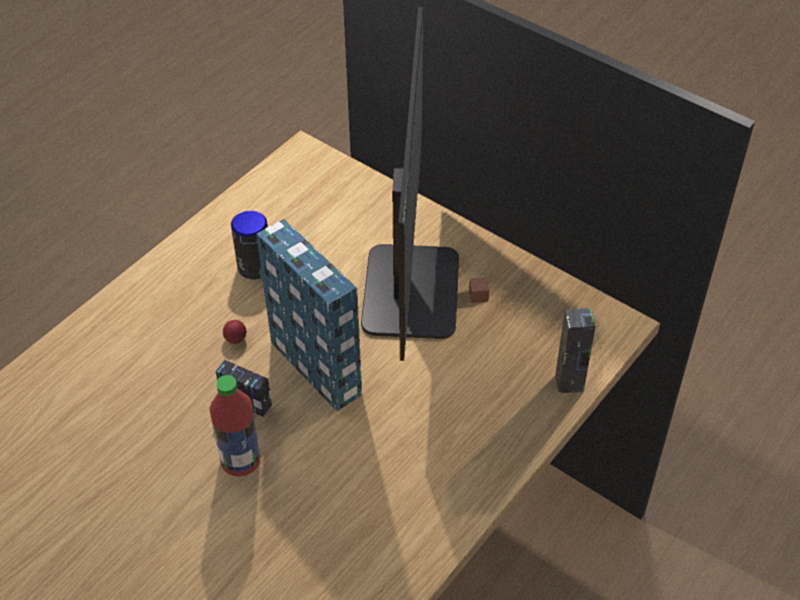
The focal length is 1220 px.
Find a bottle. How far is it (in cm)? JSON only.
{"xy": [234, 428], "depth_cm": 187.6}
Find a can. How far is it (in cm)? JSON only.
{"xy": [247, 242], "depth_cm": 217.7}
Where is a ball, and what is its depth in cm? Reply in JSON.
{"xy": [234, 331], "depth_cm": 212.7}
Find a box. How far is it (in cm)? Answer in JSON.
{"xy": [311, 313], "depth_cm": 192.7}
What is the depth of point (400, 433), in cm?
203.0
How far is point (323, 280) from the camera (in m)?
1.882
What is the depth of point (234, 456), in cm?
193.2
